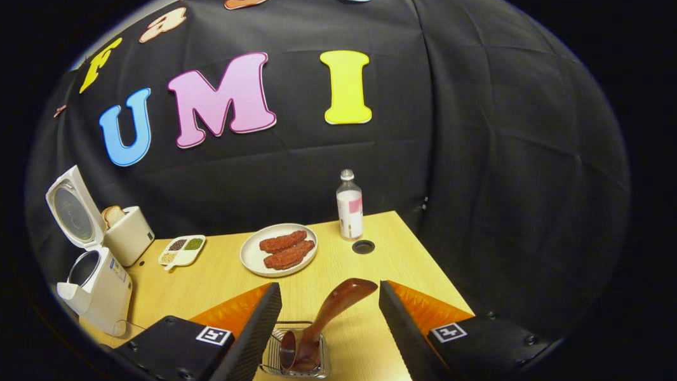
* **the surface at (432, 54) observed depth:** 59.0cm
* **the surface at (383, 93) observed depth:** 63.8cm
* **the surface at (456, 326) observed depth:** 6.1cm
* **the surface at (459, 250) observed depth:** 68.7cm
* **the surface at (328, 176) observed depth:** 69.9cm
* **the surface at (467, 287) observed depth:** 63.5cm
